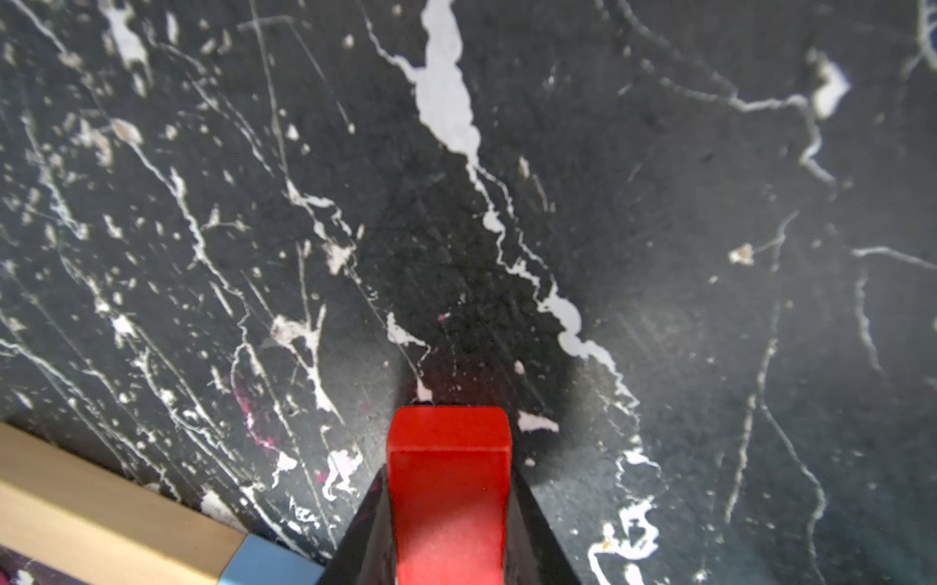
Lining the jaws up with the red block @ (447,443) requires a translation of 0 centimetres to the left and 3 centimetres up.
